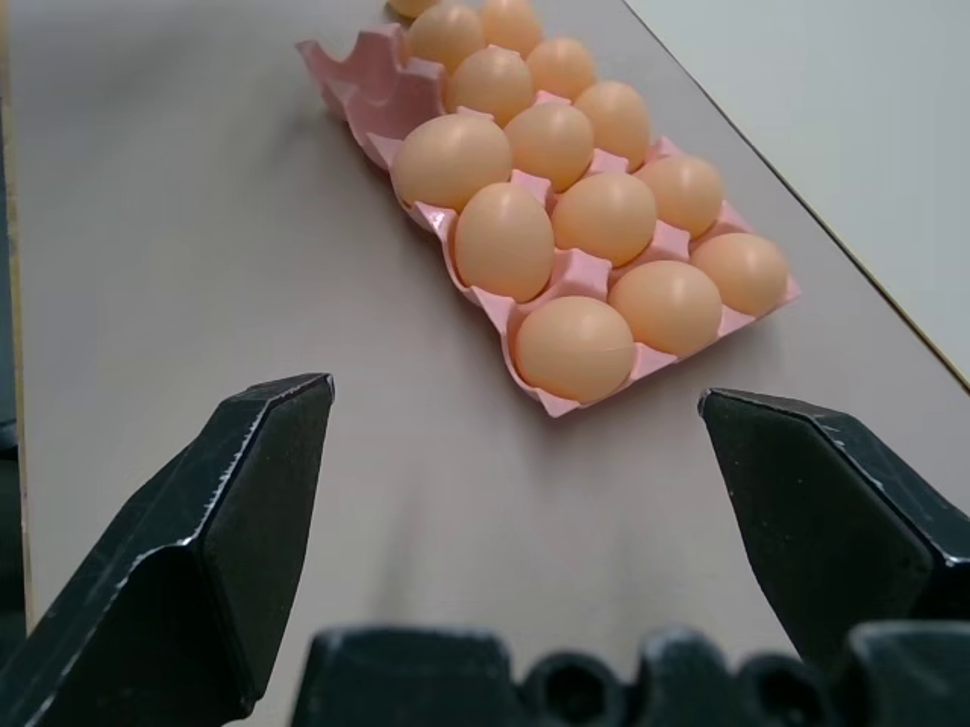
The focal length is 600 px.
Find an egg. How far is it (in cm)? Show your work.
Location: (573, 344)
Endpoints: (519, 328), (633, 366)
Size in the image = √((633 − 519)² + (366 − 328)²) = 120 px
Actual size ≈ 4.2 cm
Distance = focal length × actual size / size in the image = 600 × 4.2 / 120 = 21.0 cm
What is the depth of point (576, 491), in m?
0.212
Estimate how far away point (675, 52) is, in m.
0.397
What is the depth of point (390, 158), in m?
0.250
